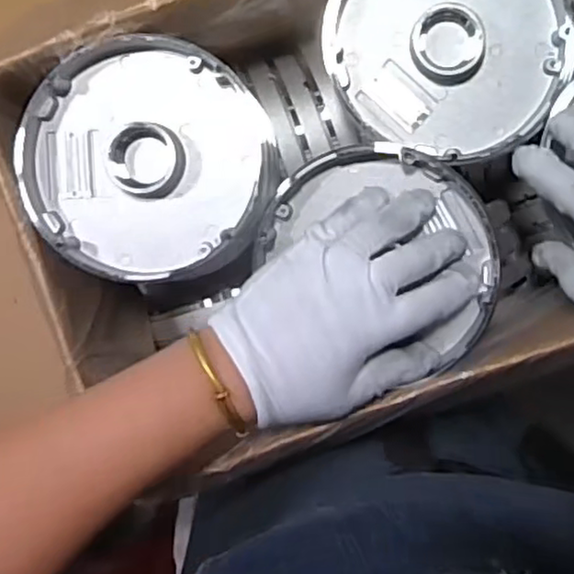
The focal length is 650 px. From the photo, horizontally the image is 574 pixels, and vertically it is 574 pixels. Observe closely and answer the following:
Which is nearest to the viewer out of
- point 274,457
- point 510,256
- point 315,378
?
point 315,378

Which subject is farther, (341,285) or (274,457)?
(274,457)

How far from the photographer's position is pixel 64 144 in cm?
39.5

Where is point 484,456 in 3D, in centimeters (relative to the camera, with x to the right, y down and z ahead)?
(13.0, 11.1, 42.9)

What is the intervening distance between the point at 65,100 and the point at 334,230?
17.7cm

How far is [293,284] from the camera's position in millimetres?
347

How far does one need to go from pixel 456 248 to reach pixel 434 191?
0.036 m

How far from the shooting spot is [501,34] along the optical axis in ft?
1.199

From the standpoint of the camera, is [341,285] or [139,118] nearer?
[341,285]

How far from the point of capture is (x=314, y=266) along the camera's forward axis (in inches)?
13.64

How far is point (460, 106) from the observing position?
0.375m

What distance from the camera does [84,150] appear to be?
0.395 m

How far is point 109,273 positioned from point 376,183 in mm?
160

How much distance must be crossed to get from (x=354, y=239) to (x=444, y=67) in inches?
4.62

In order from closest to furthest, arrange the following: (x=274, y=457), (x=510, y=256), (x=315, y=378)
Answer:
(x=315, y=378) < (x=274, y=457) < (x=510, y=256)

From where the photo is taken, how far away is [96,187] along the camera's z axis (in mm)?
396

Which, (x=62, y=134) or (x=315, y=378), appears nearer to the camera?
(x=315, y=378)

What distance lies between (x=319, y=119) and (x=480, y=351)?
0.599 feet

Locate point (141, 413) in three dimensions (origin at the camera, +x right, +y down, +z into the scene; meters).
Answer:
(-0.070, 0.062, 0.341)

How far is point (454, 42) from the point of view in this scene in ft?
1.210

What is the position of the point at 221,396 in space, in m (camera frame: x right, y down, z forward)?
(-0.031, 0.053, 0.334)

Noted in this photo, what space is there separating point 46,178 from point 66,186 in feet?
0.040

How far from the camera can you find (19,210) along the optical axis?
1.259 ft
